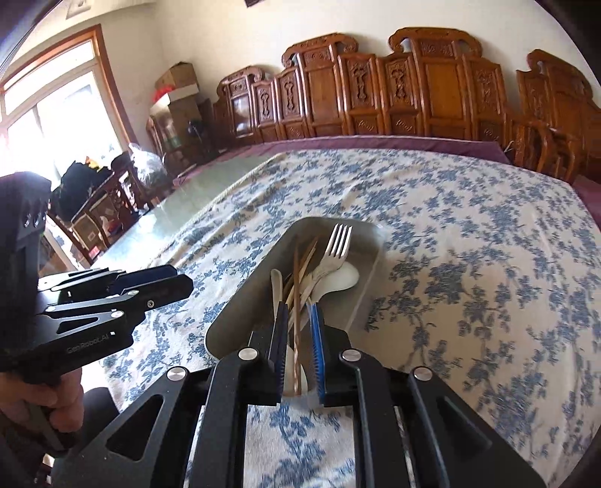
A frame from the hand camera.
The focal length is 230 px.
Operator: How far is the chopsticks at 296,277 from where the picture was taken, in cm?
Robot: It's about 26.3cm away.
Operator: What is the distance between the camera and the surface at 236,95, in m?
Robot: Roughly 1.477m.
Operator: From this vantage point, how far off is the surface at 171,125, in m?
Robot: 1.515m from the camera.
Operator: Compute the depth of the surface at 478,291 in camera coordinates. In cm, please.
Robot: Depth: 20.7cm.
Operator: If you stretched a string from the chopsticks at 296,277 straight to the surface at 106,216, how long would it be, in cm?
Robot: About 157.7cm.
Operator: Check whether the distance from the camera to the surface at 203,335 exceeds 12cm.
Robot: Yes.
